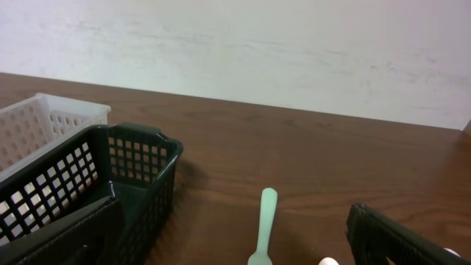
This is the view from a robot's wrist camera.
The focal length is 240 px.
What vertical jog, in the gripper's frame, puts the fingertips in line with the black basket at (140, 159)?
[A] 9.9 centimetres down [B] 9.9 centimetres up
[A]
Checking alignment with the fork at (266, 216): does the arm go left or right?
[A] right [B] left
[A]
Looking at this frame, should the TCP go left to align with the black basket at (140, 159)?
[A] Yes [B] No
[A]
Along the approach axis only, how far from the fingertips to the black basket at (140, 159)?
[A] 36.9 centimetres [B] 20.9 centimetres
[B]
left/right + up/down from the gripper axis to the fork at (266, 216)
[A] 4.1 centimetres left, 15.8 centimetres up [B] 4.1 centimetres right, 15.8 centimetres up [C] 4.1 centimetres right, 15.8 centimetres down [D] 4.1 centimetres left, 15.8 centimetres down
[C]
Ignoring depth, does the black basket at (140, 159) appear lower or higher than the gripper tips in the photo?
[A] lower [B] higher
[B]
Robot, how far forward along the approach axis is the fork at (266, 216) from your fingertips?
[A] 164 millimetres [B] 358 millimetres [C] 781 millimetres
[A]
